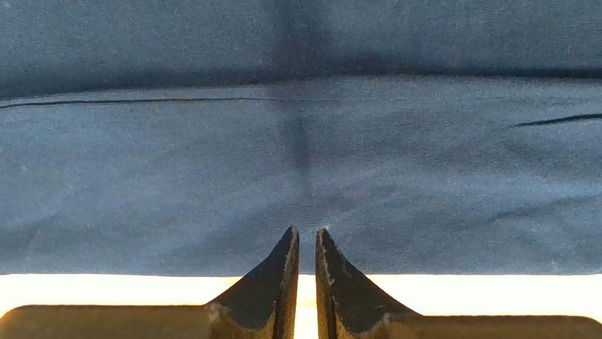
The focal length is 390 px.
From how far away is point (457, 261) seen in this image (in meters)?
0.19

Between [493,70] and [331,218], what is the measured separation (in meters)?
0.09

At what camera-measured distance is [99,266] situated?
0.20 metres

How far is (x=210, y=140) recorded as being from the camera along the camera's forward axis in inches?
5.96

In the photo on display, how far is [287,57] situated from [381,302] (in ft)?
0.26

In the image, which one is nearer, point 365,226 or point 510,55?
point 510,55

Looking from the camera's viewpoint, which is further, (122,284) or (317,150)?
(122,284)

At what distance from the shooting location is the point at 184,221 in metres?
0.19

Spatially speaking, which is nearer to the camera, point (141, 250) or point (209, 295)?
point (141, 250)

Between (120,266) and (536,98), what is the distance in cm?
20.3

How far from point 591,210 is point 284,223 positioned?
132 millimetres

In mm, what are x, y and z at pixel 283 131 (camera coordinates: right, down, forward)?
(-6, -14, 145)

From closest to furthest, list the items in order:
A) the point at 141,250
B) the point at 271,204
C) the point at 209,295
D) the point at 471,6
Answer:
the point at 471,6
the point at 271,204
the point at 141,250
the point at 209,295

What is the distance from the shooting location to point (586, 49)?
0.11 meters

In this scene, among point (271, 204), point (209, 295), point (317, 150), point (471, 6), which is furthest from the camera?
point (209, 295)

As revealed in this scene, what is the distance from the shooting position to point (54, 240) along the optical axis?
0.20m

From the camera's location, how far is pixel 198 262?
0.673ft

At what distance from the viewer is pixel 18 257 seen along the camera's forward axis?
201 mm

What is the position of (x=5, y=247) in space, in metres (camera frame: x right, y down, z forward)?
(-0.153, 0.041, 0.199)

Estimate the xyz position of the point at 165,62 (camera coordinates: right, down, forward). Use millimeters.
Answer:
(-45, -35, 130)

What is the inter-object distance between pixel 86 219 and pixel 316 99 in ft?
0.46

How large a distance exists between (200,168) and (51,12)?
0.238 feet

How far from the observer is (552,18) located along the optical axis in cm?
10.7
